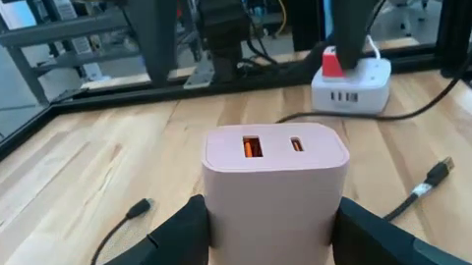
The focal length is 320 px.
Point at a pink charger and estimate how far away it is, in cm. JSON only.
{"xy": [273, 164], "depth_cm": 8.7}
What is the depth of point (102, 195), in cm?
38.2
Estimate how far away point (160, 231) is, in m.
0.077
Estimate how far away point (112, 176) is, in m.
0.413
